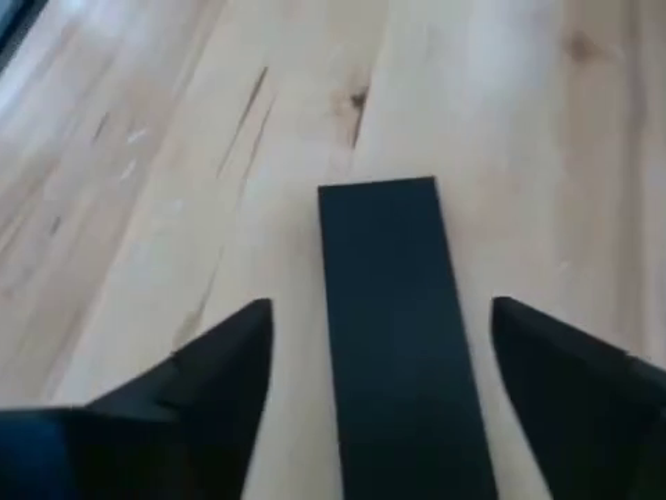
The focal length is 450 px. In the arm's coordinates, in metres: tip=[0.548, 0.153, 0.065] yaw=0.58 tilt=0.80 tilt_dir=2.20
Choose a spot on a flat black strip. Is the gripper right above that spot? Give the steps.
Flat black strip: at (383, 320)
Going straight down, the gripper lands at: (386, 365)
Gap right in the picture ≈ 0.000 m
Gap up in the picture ≈ 0.016 m
Picture right, in the arm's axes = (cos(yaw), sin(yaw)) = (cos(0.58), sin(0.58)) = (0.836, 0.548)
Picture up, in the arm's axes = (-sin(yaw), cos(yaw)) = (-0.548, 0.836)
Move = gap right · picture right + gap up · picture up = 0.000 · (0.836, 0.548) + 0.016 · (-0.548, 0.836) = (-0.009, 0.013) m
Goal = tip + move = (0.548, 0.153) + (-0.009, 0.013) = (0.539, 0.166) m
Distance to move = √((-0.009)² + 0.013²) = 0.016 m
Lined up (within 0.02 m)? 0.016 < 0.02, so yes
